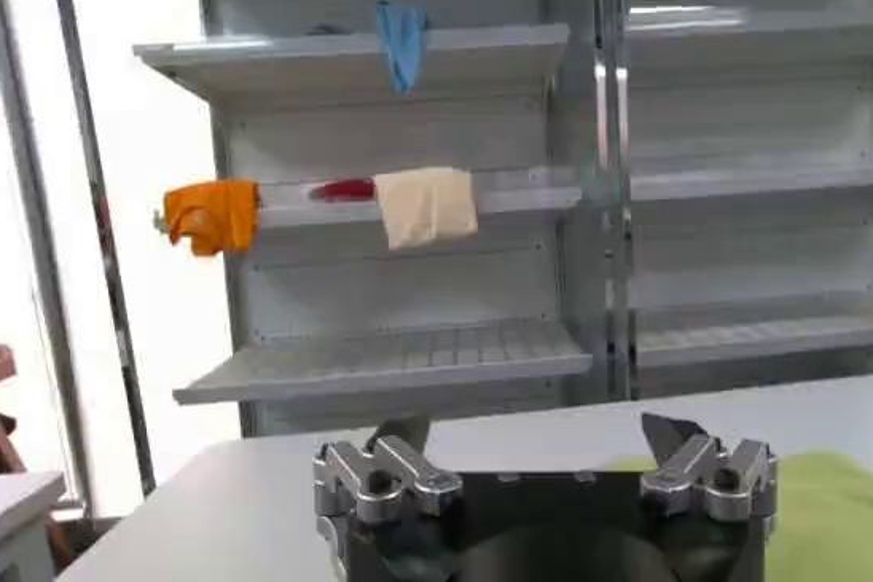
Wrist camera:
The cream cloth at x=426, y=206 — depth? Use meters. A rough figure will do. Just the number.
1.09

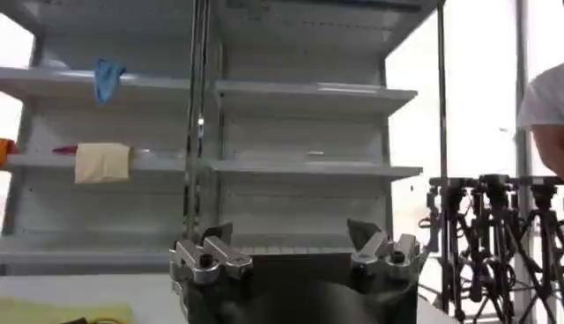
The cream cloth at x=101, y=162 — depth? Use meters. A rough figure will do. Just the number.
1.12

